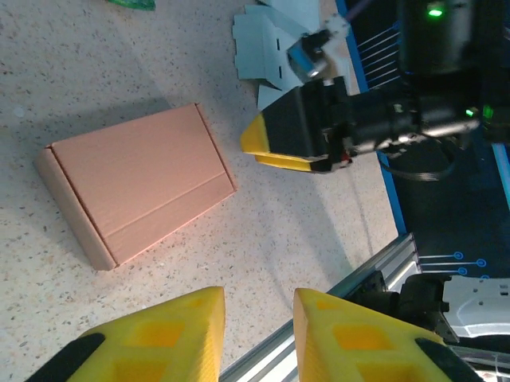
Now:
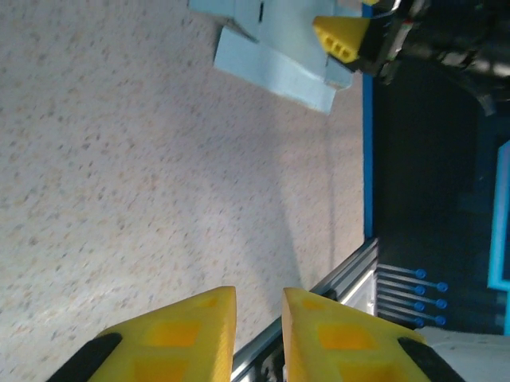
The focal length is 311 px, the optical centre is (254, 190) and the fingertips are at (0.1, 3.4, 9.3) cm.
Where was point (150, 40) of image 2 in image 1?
[222, 99]
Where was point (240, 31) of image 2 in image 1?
[270, 84]
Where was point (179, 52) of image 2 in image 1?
[237, 103]
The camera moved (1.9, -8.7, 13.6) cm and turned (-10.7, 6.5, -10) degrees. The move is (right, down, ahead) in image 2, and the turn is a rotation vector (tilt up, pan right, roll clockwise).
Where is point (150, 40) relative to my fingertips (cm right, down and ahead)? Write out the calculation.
Same point in image 1: (222, 99)
Lens distortion: small
Corrected for the turn = (222, 99) rotated by (10.7, -6.5, 10) degrees = (205, 22)
Parallax in x = 205 - 150 = 55 px
Pixels from centre = 205 - 254 = -49 px
Depth = (focal length * move right - pixels from centre * move ahead) / parallax = (311 * 1.9 - (-49) * 13.6) / 55 = (590.9 - (-666.4)) / 55 = 1257.3 / 55 = 22.9 cm
Right of the camera ≈ -7.8 cm
Down from the camera ≈ -11.1 cm
Offset = (right, down, depth) - fingertips = (-7.8, -11.1, 22.9) - (0.1, 3.4, 9.3) = (-7.9, -14.5, 13.6) cm
Is that point where the fingertips would close? no
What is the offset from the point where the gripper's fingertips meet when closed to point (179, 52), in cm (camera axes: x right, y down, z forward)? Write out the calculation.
Same point in image 1: (237, 103)
Lens distortion: small
Corrected for the turn = (237, 103) rotated by (10.7, -6.5, 10) degrees = (221, 30)
Parallax in x = 221 - 179 = 42 px
Pixels from centre = 221 - 254 = -33 px
Depth = (focal length * move right - pixels from centre * move ahead) / parallax = (311 * 1.9 - (-33) * 13.6) / 42 = (590.9 - (-448.8)) / 42 = 1039.7 / 42 = 24.8 cm
Right of the camera ≈ -6.1 cm
Down from the camera ≈ -11.1 cm
Offset = (right, down, depth) - fingertips = (-6.1, -11.1, 24.8) - (0.1, 3.4, 9.3) = (-6.2, -14.5, 15.5) cm
Is that point where the fingertips would close? no
